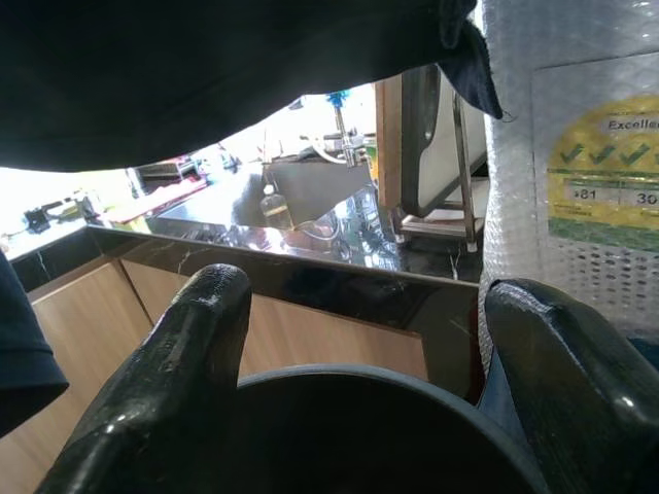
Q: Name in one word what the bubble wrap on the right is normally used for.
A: Protection
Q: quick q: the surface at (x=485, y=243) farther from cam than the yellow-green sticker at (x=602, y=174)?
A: yep
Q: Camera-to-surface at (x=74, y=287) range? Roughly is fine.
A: Maybe 1113 mm.
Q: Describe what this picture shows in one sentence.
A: A gripper with two black fingers is in front of a kitchen area with a dark, glossy countertop, wood-look cabinets and a bubble-wrapped item on the right.
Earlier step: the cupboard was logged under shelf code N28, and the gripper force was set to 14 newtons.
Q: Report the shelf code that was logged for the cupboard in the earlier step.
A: Shelf code N28
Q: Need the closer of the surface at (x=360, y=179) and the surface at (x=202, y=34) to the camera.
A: Going with the surface at (x=202, y=34).
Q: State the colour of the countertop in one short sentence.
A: The countertop is black.
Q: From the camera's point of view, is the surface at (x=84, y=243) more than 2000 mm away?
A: nope
